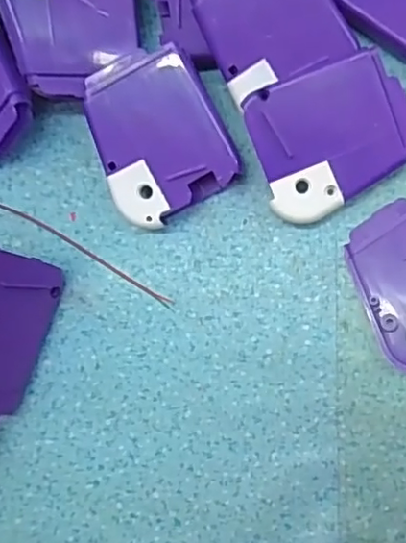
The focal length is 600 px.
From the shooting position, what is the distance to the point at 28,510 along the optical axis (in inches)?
10.11

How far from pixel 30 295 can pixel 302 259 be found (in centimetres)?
10.8

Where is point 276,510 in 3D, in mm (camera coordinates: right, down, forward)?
(29, 94, 227)

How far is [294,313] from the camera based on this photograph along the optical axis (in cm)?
23.6

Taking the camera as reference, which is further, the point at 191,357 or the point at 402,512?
the point at 191,357

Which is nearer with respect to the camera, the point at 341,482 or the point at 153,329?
the point at 341,482

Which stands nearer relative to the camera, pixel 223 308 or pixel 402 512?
pixel 402 512

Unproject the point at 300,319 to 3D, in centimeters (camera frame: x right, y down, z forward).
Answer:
(4.0, 2.0, 23.5)

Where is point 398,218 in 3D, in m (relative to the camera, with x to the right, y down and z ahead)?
(0.077, -0.020, 0.226)

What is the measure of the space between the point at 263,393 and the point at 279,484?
1.41 inches

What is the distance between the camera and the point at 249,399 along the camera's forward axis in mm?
237

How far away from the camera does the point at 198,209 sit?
253 mm

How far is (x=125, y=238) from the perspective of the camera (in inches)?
10.24

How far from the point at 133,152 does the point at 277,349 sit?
9.6cm

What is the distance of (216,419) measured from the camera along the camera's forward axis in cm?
24.0

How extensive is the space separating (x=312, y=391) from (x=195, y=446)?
0.171 ft

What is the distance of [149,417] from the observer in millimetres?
248

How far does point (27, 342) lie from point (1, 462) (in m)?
0.052

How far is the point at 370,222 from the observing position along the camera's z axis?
0.756 ft

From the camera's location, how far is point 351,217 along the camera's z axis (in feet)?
0.769

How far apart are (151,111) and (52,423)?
0.132 m
